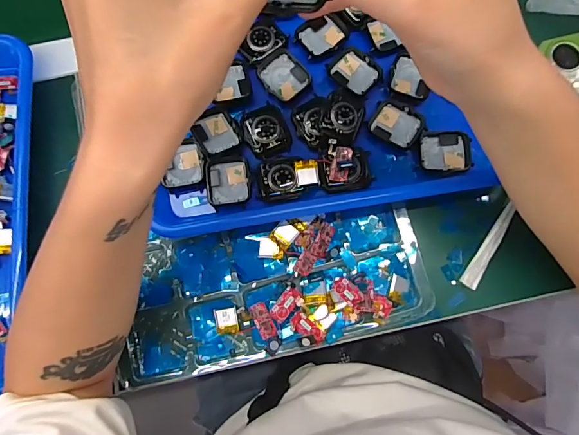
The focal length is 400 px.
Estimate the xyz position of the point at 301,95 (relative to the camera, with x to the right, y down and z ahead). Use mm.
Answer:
(10, -107, 347)

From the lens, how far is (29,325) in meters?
0.228

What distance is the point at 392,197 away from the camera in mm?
338

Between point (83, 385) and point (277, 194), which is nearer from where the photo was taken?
point (83, 385)

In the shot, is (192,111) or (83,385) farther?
(83,385)

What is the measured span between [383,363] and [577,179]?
0.289 metres

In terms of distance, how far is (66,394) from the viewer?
250 millimetres

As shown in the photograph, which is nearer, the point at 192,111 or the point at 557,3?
the point at 192,111

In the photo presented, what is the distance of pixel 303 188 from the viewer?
329 millimetres

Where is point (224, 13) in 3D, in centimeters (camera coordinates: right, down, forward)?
(-2.4, -7.7, 15.0)

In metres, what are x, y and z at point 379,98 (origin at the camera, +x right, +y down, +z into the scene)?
(0.078, -0.103, 0.344)

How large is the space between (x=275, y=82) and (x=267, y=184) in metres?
0.095

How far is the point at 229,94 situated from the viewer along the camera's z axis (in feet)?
1.136

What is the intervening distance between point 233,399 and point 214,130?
1.133 ft

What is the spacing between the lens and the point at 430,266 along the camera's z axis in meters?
0.338

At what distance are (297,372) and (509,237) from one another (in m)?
0.284

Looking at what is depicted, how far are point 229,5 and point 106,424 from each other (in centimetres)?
23.9

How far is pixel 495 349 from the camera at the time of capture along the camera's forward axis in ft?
2.279

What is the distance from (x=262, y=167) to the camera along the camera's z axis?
33.1 cm

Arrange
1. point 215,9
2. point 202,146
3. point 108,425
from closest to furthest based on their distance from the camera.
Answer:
point 215,9 < point 108,425 < point 202,146

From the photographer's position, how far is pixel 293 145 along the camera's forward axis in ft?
1.133

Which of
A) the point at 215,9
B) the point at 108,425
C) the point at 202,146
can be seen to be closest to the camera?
the point at 215,9

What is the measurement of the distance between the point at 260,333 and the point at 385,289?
110 mm
